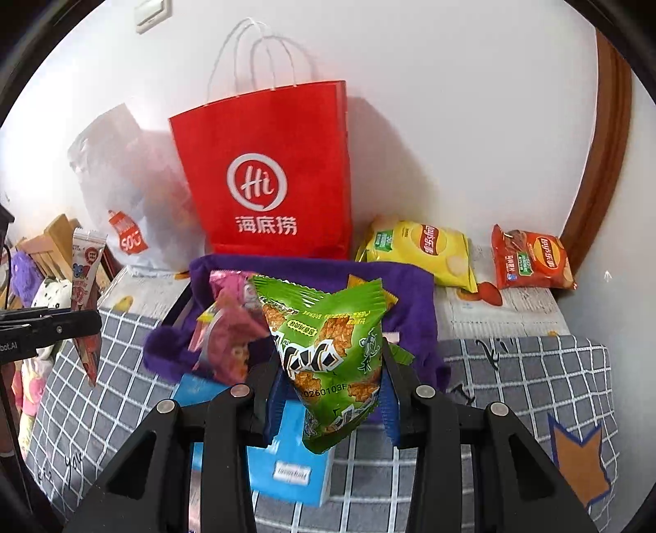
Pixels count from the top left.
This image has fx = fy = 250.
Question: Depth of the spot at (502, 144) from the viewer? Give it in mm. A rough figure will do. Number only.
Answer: 294

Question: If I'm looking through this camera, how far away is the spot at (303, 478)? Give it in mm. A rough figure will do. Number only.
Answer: 140

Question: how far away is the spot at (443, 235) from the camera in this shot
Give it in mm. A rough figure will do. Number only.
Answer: 378

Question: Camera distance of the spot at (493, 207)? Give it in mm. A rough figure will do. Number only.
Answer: 375

